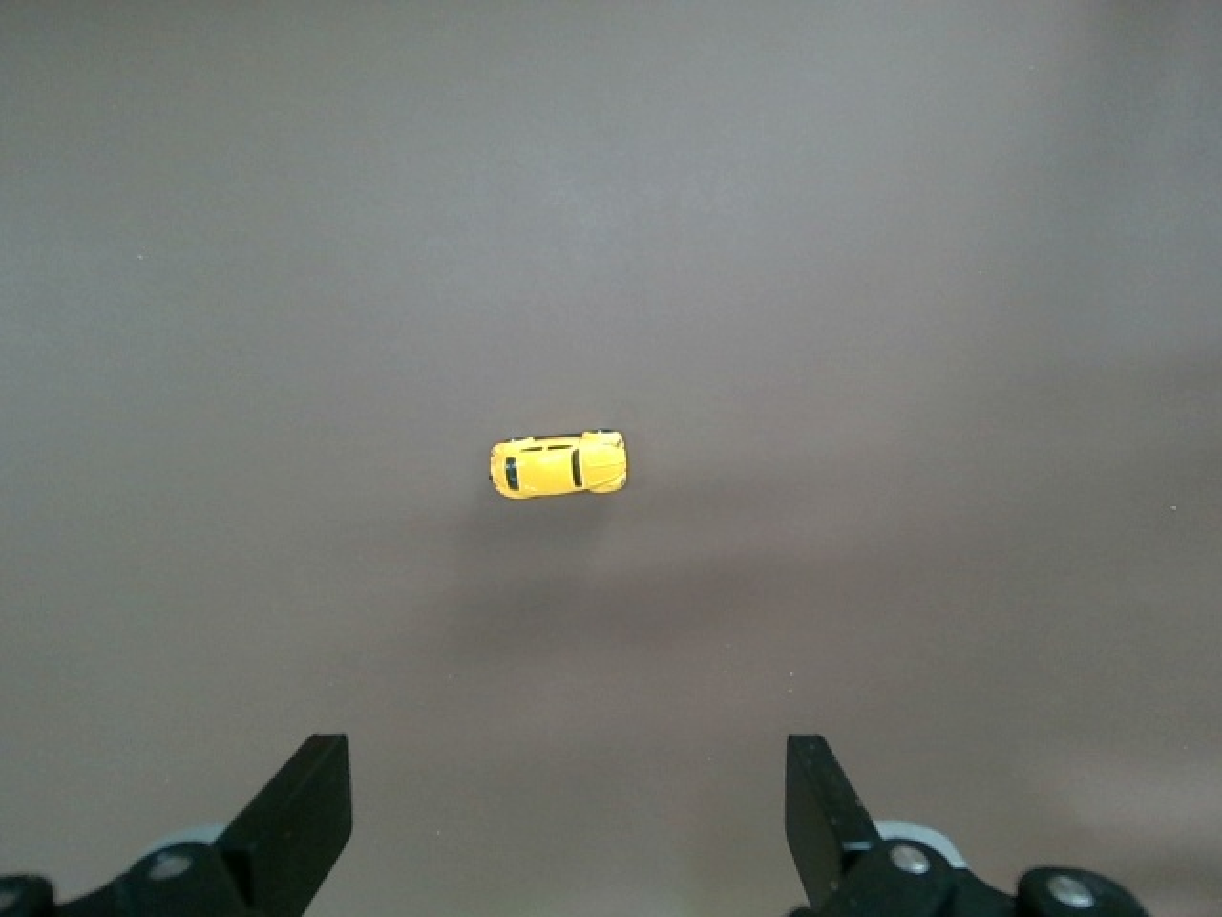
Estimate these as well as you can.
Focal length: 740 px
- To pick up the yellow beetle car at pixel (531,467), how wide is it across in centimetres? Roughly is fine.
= 4
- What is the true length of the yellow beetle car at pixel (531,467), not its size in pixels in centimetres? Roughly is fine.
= 10
